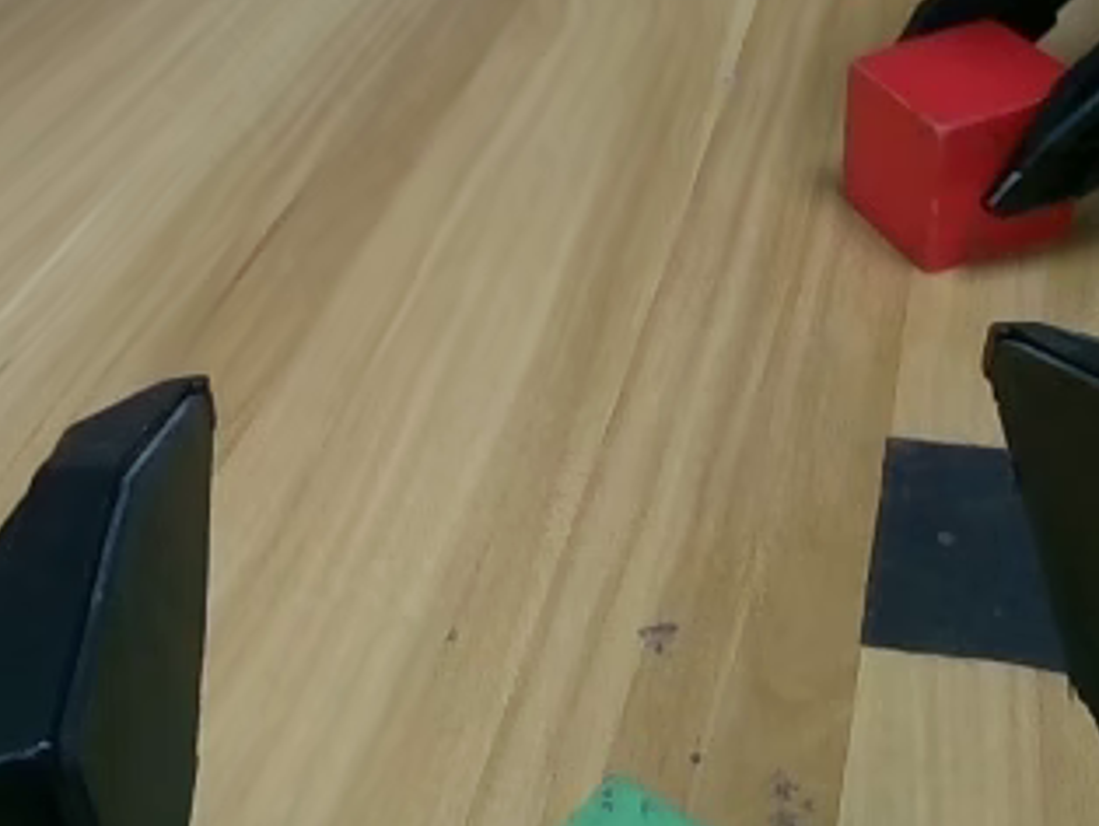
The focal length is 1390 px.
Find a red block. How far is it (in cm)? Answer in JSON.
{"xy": [943, 106], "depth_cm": 30.5}
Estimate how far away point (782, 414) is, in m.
0.291
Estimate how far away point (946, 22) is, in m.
0.344
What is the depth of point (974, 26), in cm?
33.4
